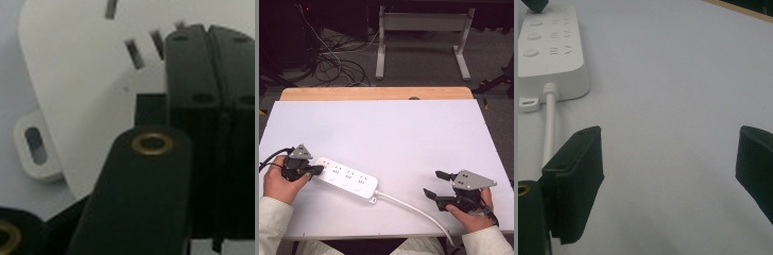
distance from camera to pixel (128, 14): 4.6 in
pixel (191, 148) observed depth: 3.0 in
pixel (164, 204) z distance from camera: 2.5 in
pixel (117, 130) z distance from camera: 4.3 in
